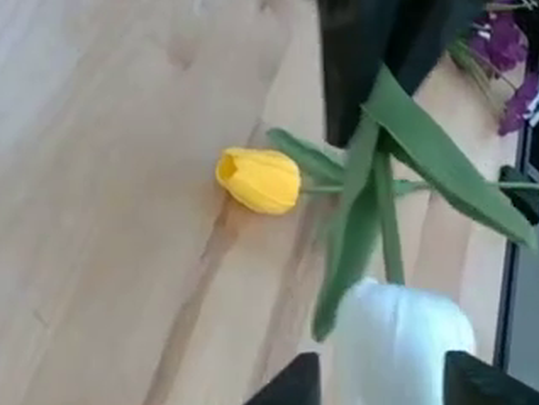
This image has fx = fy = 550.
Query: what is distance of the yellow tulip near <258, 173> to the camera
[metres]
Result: About 0.287 m from the camera.
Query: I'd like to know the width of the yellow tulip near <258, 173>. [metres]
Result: My estimate is 0.031 m.
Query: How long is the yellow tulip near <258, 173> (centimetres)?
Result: It comes to about 4.5 cm.
